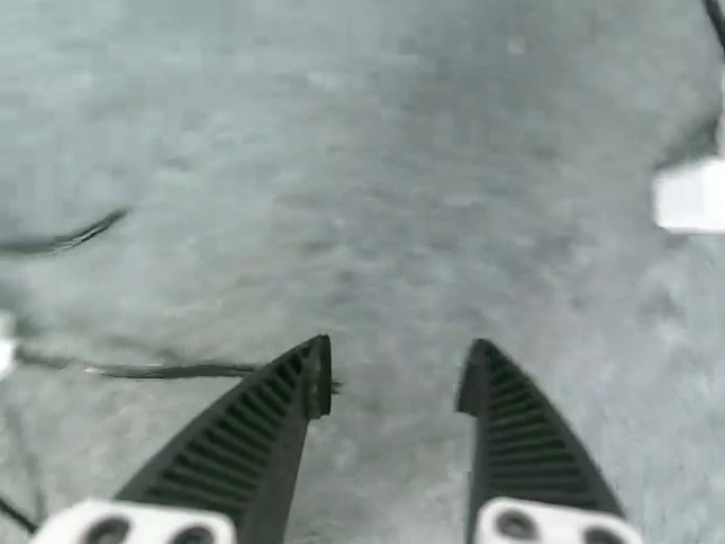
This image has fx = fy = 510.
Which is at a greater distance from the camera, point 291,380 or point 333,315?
point 333,315
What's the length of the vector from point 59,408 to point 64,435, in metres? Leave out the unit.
0.013
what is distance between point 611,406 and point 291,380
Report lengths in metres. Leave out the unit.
0.178
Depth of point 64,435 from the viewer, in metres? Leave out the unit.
0.224
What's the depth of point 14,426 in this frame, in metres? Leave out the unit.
0.222
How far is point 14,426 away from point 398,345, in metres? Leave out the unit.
0.171
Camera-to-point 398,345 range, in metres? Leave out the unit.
0.222
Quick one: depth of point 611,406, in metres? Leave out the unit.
0.232
